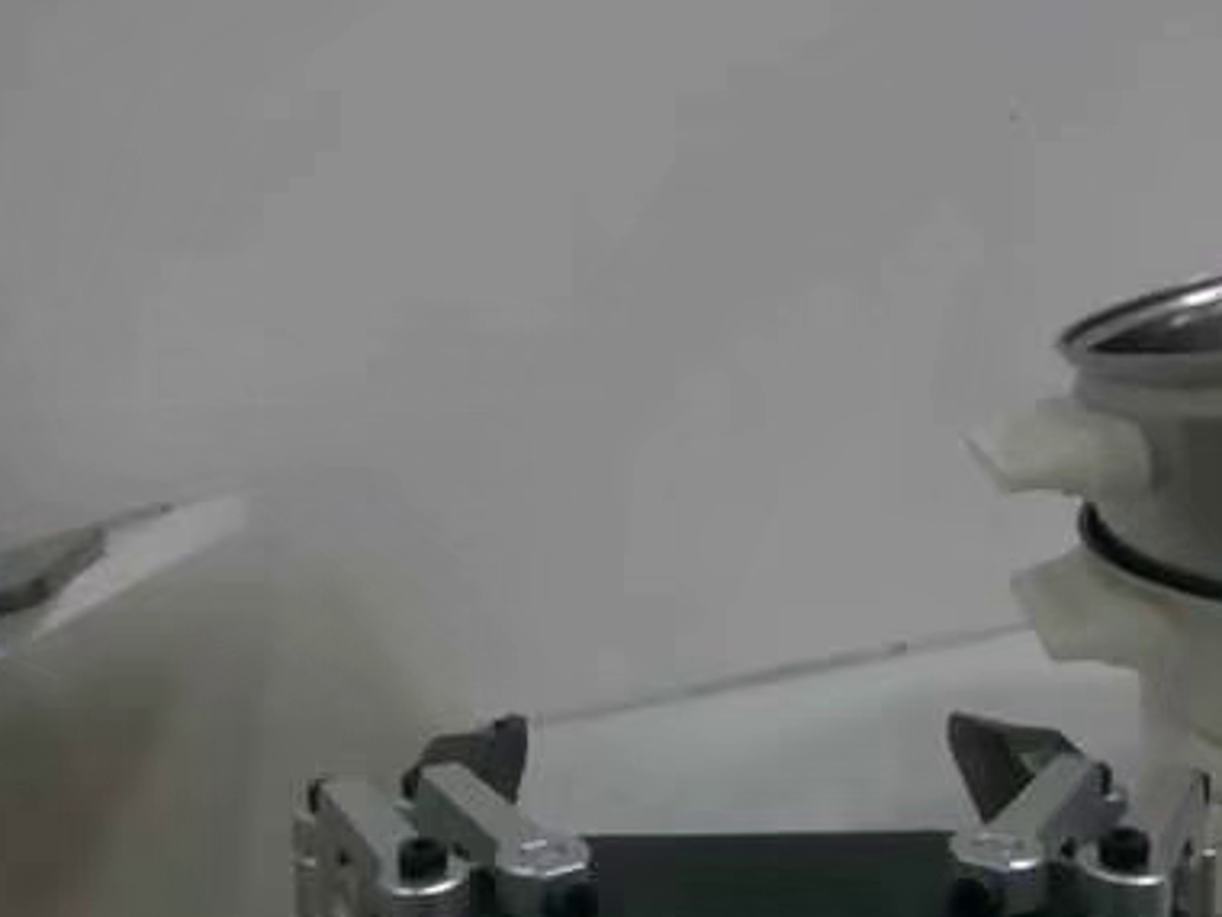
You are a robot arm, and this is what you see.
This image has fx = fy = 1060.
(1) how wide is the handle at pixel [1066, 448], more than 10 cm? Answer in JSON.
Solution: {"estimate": false}
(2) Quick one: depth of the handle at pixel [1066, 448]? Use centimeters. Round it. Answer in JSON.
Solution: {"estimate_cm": 35}
